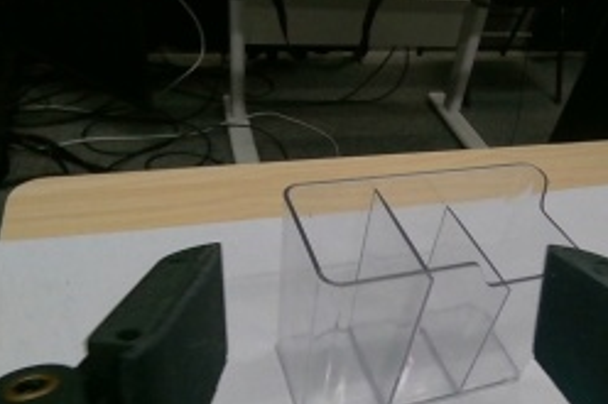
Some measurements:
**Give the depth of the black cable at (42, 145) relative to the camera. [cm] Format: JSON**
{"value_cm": 140.4}

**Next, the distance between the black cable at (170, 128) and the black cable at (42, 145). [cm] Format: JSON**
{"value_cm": 33.9}

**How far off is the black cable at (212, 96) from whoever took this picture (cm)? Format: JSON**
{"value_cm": 172.1}

